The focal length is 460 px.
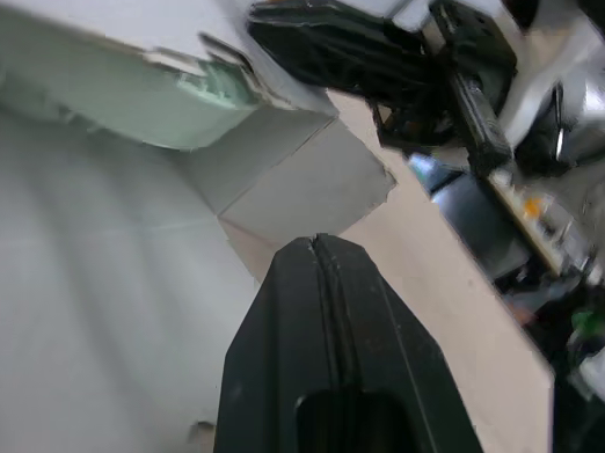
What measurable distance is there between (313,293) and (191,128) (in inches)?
3.75

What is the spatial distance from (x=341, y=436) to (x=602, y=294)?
25.8 cm

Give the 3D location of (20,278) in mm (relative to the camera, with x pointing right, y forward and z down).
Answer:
(-83, 132, 15)

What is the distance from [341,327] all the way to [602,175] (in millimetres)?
202

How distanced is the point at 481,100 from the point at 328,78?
56 millimetres

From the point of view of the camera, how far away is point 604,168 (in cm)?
20.8

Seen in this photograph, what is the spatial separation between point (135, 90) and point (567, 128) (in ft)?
0.538

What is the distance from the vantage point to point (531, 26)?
0.160 m

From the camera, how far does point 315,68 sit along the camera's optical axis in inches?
6.80

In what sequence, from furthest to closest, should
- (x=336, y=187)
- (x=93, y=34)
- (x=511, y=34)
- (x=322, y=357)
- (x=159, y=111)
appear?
1. (x=336, y=187)
2. (x=511, y=34)
3. (x=159, y=111)
4. (x=93, y=34)
5. (x=322, y=357)

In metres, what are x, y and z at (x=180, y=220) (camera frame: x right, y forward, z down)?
(-0.055, 0.206, -0.003)

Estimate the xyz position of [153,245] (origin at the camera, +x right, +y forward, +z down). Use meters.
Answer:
(-0.060, 0.183, 0.007)

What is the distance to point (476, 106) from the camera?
159 millimetres

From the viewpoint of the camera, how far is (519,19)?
6.48 inches

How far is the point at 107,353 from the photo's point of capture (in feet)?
0.457

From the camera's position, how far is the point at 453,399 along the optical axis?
0.058m

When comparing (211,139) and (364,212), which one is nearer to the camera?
(211,139)

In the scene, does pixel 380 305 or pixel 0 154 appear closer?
pixel 380 305

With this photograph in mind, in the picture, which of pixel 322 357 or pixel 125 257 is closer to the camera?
pixel 322 357

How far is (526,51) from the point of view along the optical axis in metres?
0.167

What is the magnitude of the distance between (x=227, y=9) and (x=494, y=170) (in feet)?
0.349

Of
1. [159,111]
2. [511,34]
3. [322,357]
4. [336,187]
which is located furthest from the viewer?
[336,187]

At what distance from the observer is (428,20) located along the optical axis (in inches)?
7.10
